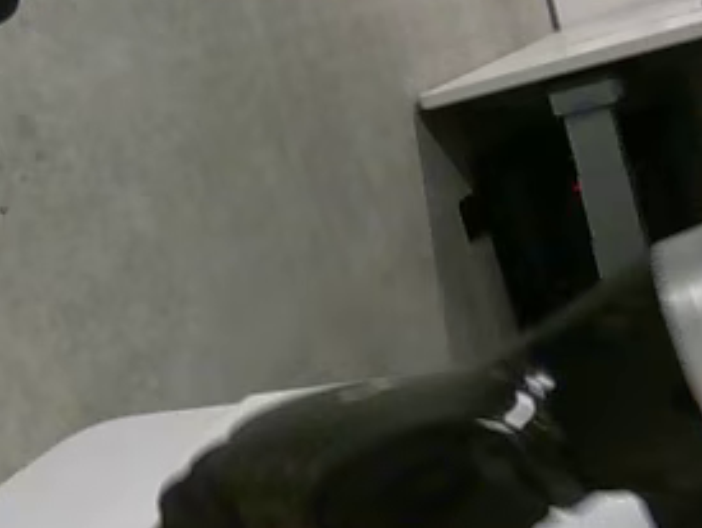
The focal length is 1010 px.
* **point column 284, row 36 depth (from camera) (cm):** 136.6
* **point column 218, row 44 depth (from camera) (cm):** 122.5
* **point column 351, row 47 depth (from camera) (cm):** 154.7
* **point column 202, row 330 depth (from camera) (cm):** 111.5
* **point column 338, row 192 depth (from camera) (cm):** 143.6
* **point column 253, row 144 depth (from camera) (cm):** 126.2
